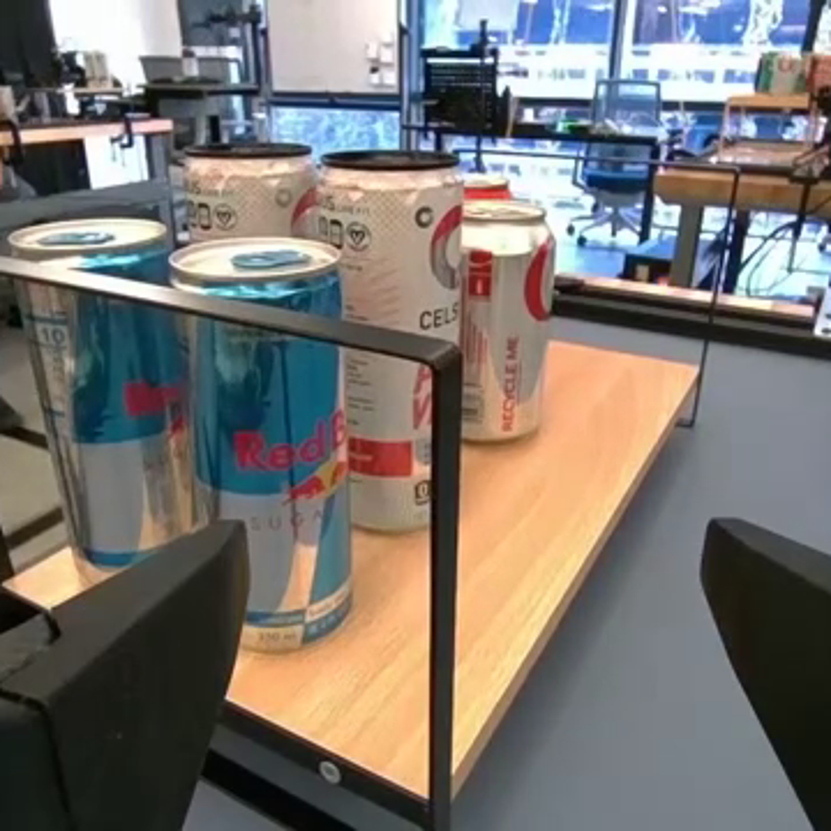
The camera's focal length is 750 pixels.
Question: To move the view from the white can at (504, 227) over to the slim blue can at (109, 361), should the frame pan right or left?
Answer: left

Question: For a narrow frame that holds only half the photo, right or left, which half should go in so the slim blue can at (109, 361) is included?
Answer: left

